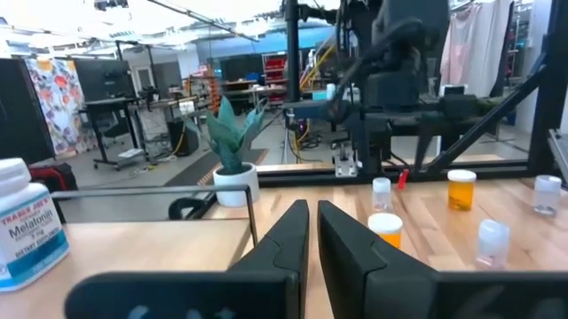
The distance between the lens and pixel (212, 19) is 470 centimeters.
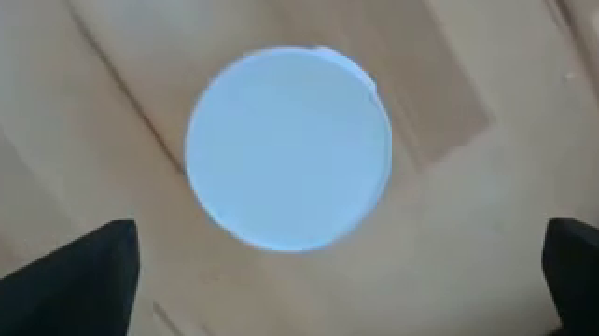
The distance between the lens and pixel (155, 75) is 19 centimeters.
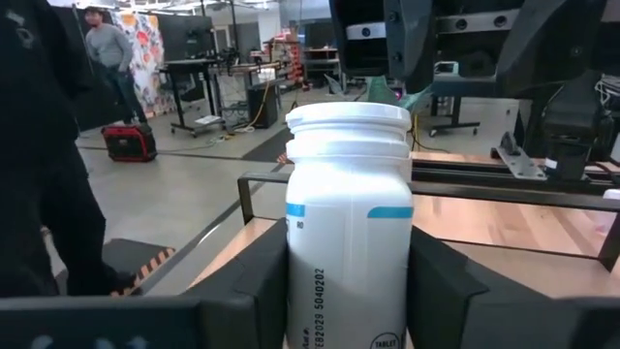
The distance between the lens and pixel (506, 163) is 62 centimeters.
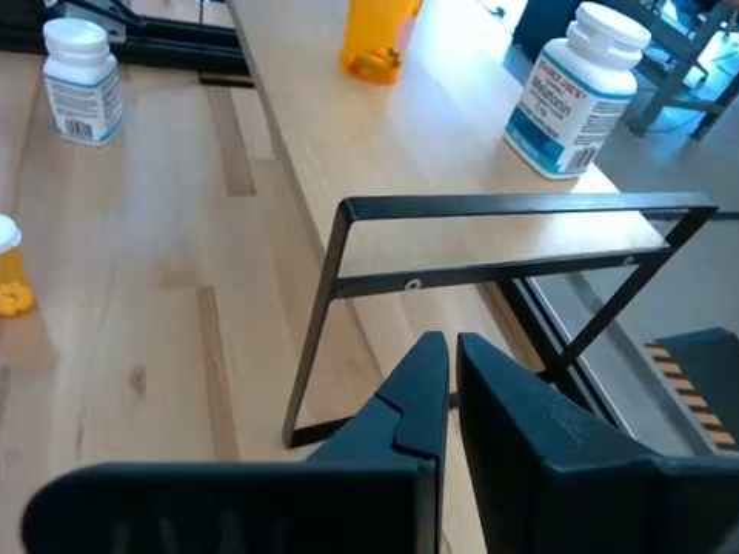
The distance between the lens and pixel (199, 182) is 43 centimeters.
